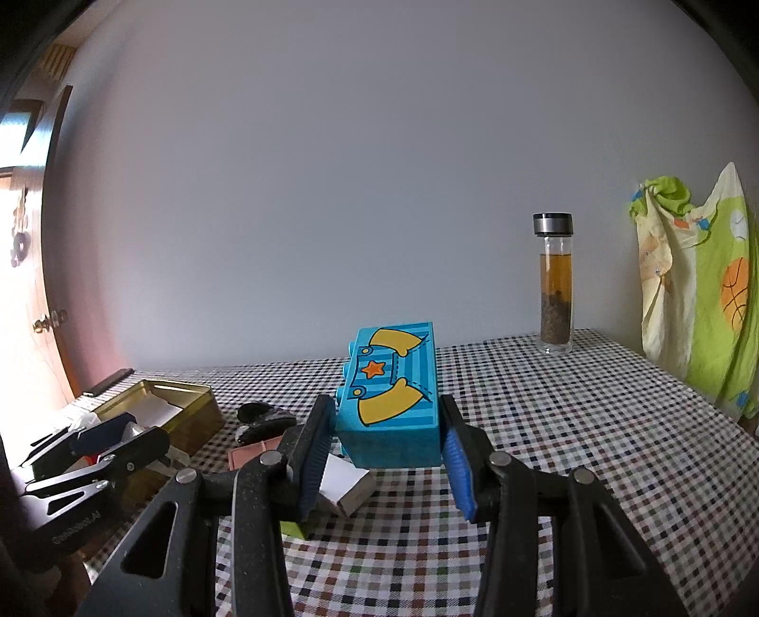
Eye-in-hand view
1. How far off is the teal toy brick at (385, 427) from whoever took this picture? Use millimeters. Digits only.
96
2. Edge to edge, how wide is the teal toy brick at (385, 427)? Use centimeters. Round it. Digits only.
4
